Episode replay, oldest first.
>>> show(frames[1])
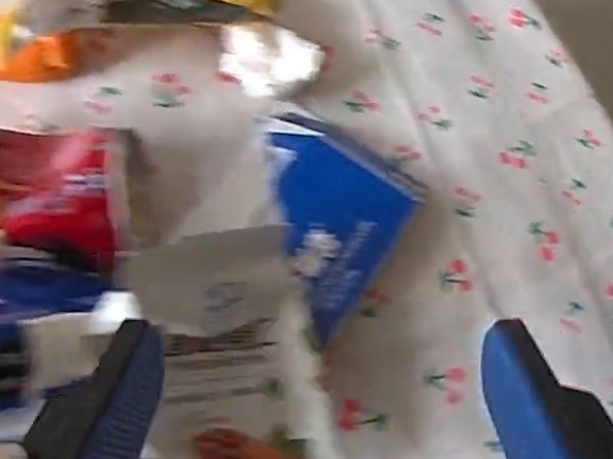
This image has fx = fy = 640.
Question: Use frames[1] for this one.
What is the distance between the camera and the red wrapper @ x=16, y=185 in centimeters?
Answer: 18.8 centimetres

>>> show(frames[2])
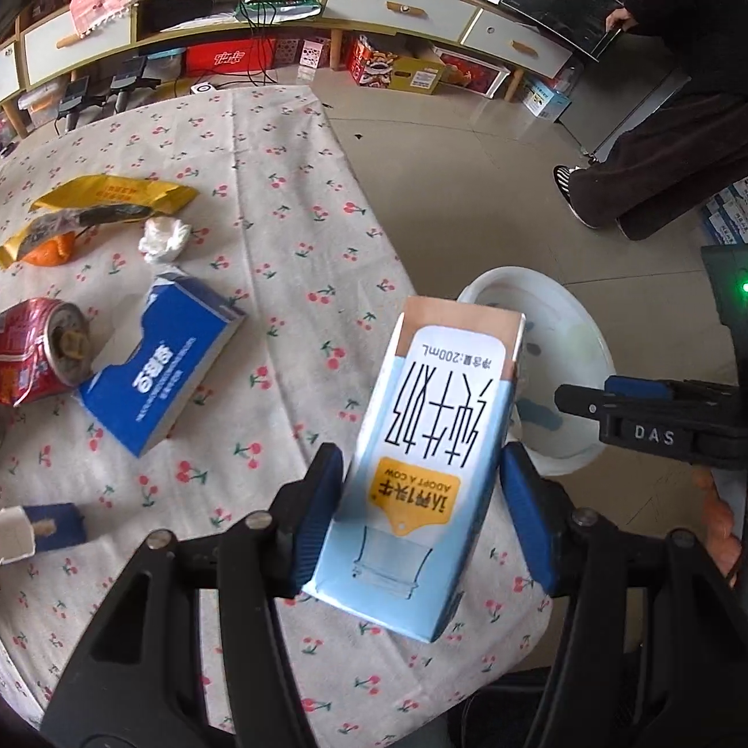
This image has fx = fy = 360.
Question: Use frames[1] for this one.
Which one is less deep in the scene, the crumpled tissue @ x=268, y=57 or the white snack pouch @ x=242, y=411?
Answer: The white snack pouch

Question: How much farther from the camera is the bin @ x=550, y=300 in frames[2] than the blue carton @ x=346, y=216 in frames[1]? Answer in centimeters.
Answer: 11.3 centimetres

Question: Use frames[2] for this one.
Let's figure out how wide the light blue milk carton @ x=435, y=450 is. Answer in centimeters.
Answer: 4.5 centimetres

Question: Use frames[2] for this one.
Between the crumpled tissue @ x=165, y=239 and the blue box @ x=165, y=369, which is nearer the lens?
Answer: The blue box

